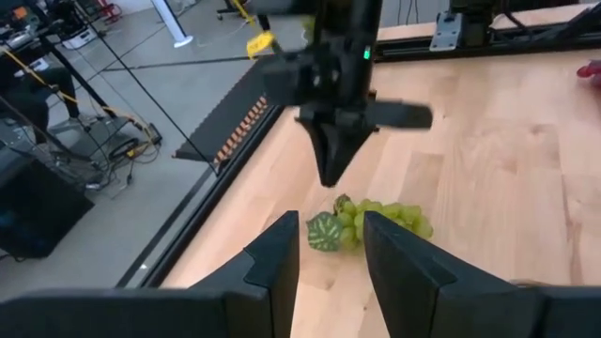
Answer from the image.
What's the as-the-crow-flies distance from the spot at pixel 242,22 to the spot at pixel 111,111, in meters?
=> 2.32 m
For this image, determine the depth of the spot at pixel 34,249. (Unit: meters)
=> 1.99 m
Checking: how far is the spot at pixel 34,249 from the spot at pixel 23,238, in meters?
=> 0.11 m
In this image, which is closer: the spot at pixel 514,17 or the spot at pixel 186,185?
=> the spot at pixel 514,17
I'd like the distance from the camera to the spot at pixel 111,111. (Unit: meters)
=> 2.81 m
